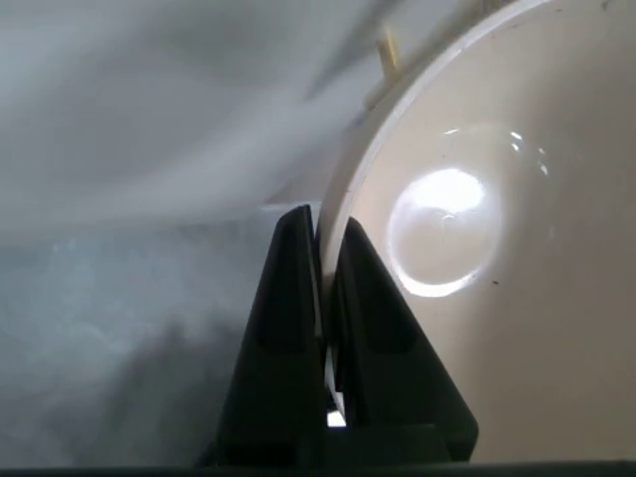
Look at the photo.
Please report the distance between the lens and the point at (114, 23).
167 millimetres
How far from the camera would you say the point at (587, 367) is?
165 millimetres
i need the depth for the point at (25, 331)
621 millimetres
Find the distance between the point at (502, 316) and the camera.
181 millimetres
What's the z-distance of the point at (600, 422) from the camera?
155 millimetres
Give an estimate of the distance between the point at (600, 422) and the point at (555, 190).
85 millimetres
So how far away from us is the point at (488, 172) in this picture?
171 millimetres
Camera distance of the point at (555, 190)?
175 millimetres
